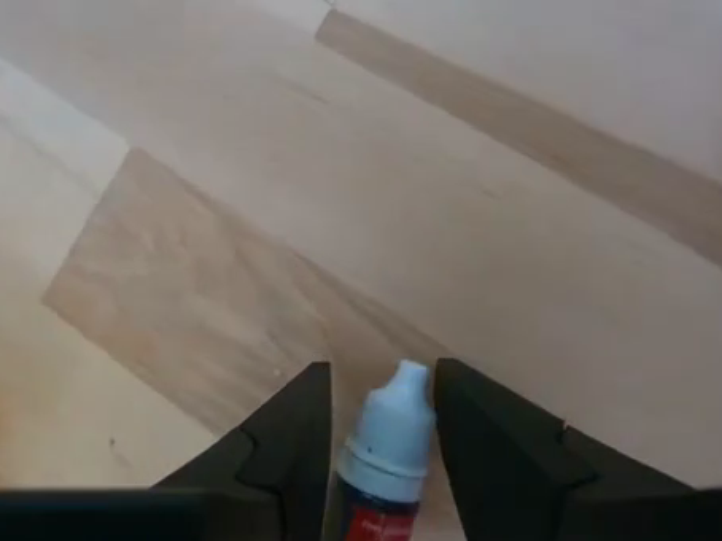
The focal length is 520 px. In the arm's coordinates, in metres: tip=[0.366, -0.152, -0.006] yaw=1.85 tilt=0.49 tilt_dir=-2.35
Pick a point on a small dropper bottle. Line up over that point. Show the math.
Small dropper bottle: at (388, 454)
Where the gripper would land: (388, 381)
Offset right in the picture: about 0.002 m
Offset up in the picture: about -0.012 m
Picture right, in the arm's axes = (cos(yaw), sin(yaw)) = (cos(1.85), sin(1.85)) = (-0.276, 0.961)
Picture up, in the arm's axes = (-sin(yaw), cos(yaw)) = (-0.961, -0.276)
Move = offset right * picture right + offset up * picture up = 0.002 * (-0.276, 0.961) + (-0.012) * (-0.961, -0.276) = (0.011, 0.005) m
Goal = tip + move = (0.366, -0.152) + (0.011, 0.005) = (0.377, -0.147) m
Length of the move = sqrt(0.011^2 + 0.005^2) = 0.012 m
Lined up before moving (within 0.02 m)? 0.012 < 0.02, so yes
